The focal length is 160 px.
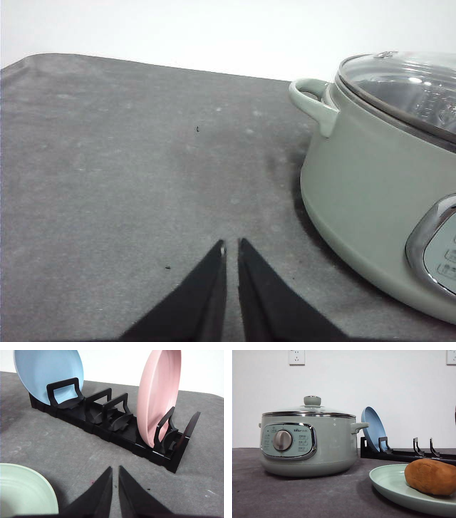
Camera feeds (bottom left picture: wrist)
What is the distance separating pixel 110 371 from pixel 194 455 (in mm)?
485

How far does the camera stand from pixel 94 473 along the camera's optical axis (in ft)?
0.868

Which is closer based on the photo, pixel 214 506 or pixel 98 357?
pixel 214 506

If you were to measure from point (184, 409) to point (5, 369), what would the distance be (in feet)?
2.442

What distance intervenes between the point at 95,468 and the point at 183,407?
397 millimetres

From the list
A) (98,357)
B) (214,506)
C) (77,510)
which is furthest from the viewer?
(98,357)

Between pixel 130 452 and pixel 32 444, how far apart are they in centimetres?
19.1

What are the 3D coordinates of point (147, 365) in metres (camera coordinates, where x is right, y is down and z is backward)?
(0.045, -0.093, -0.217)

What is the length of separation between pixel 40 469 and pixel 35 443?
7.2 cm

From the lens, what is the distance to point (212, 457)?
0.329m

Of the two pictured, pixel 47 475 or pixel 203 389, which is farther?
pixel 203 389

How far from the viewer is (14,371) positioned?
0.683 meters

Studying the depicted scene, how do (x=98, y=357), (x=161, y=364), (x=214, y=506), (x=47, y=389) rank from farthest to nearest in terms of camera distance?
(x=98, y=357), (x=47, y=389), (x=161, y=364), (x=214, y=506)

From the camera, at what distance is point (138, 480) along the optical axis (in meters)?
0.262

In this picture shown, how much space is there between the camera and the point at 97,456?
0.982 ft

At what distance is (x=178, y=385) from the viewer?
1.184ft

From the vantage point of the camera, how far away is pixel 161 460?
0.288 metres

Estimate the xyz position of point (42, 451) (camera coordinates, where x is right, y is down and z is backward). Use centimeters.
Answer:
(-13.6, 3.4, -29.6)

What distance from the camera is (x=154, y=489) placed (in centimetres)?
25.1

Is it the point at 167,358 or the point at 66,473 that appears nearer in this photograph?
the point at 66,473

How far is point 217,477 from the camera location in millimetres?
285

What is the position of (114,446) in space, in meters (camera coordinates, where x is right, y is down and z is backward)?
(-0.002, 0.028, -0.329)

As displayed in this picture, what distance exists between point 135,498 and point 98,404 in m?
0.392
